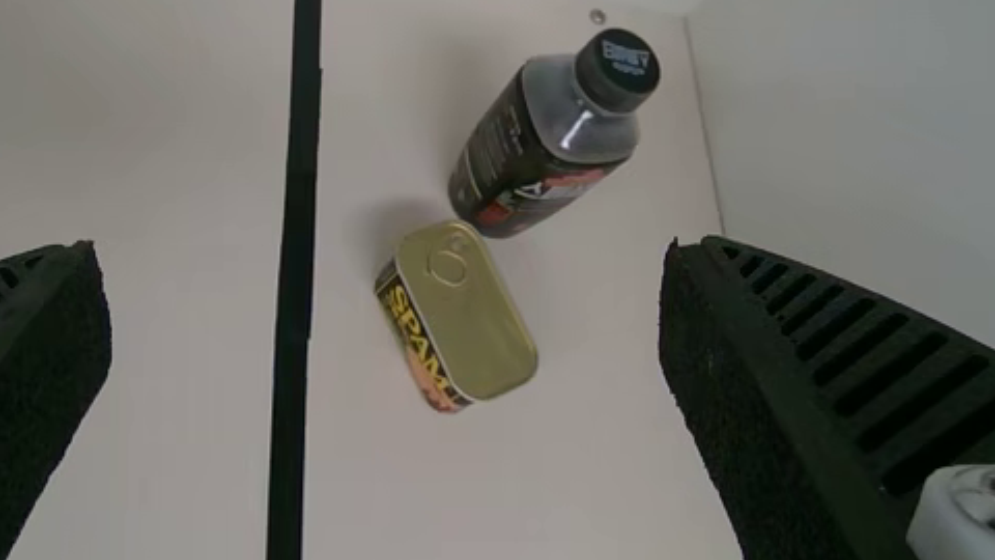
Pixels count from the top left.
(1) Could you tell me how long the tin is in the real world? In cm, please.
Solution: 10
